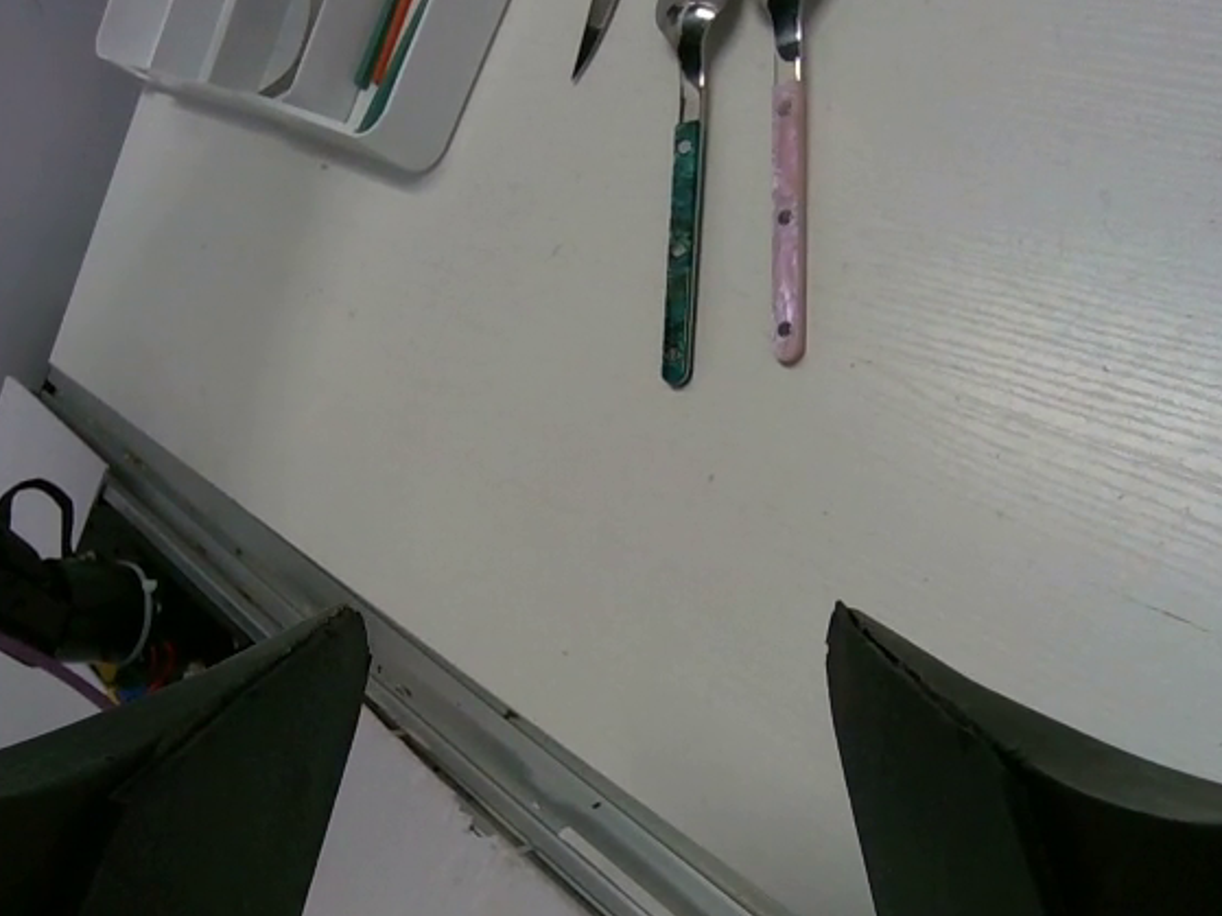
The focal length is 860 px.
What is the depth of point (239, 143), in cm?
56.8
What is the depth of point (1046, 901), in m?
0.072
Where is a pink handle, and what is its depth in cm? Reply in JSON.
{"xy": [790, 99], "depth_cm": 34.6}
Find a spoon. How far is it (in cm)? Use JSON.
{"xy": [691, 29], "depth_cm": 37.6}
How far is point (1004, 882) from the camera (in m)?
0.080
